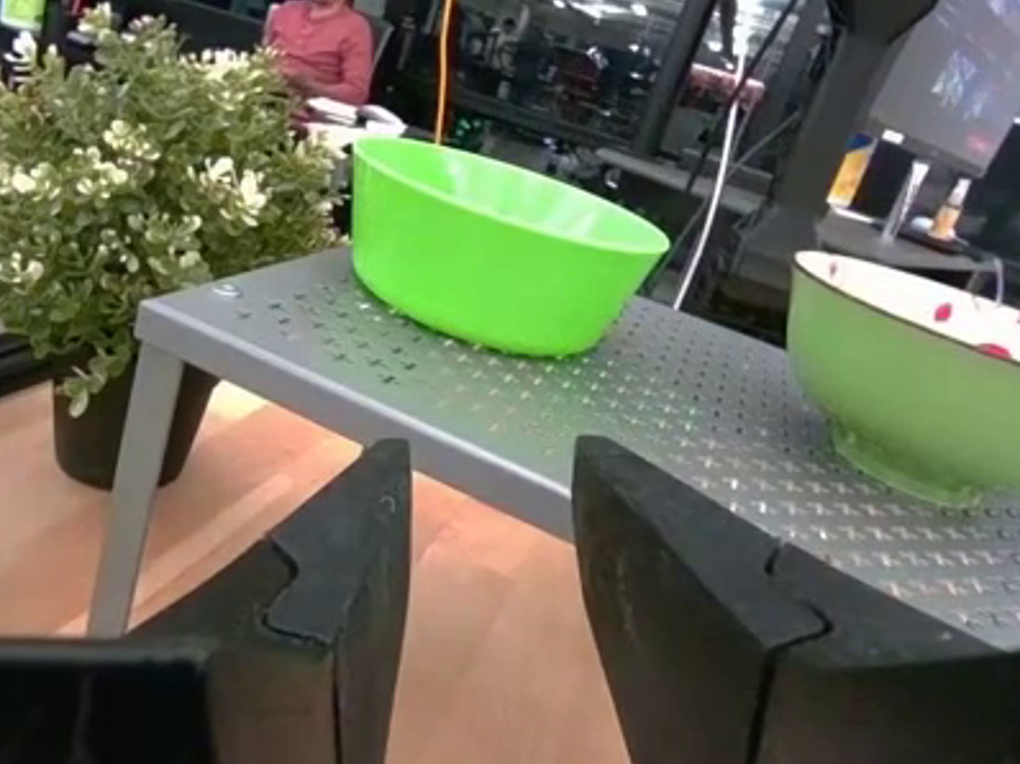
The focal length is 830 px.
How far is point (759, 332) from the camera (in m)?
0.723
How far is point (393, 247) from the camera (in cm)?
27.0
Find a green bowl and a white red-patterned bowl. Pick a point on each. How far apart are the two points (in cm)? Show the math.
Green bowl: pixel (501, 252), depth ~ 26.4 cm
White red-patterned bowl: pixel (977, 401), depth ~ 22.4 cm
Difference in the image plane ~ 13.3 cm
Depth difference = 26.4 - 22.4 = 4.0 cm
Distance = sqrt(difference in the image plane**2 + depth difference**2) = sqrt(13.3**2 + 4.0**2) = 13.9 cm
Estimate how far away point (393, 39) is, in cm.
261.5
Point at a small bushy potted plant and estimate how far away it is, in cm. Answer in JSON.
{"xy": [134, 185], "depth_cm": 31.4}
